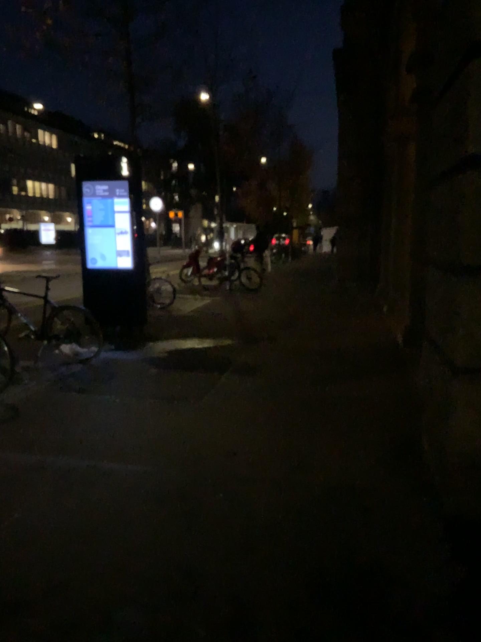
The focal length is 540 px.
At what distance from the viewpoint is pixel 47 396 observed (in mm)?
4684

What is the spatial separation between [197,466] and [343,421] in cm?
134

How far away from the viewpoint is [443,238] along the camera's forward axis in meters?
3.07

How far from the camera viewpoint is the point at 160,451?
3584mm

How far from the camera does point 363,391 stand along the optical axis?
15.8ft

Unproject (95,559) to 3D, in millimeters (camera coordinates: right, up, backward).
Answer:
(-641, -1089, -2387)

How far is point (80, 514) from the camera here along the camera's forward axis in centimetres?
276

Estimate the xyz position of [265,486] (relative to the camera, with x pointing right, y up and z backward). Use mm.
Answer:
(151, -997, -3107)

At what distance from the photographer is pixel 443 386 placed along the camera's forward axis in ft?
9.63

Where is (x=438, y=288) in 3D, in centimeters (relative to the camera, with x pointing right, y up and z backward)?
(116, 15, -312)

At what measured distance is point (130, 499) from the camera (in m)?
2.92

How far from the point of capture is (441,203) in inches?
118

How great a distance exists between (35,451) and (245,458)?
1.39 metres

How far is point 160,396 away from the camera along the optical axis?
4.76m
